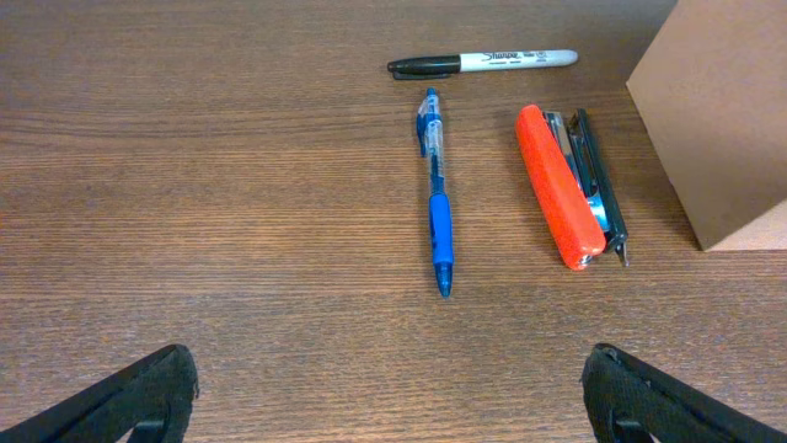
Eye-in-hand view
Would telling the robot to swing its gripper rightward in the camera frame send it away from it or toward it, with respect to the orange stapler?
toward it
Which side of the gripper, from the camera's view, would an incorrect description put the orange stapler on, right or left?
left
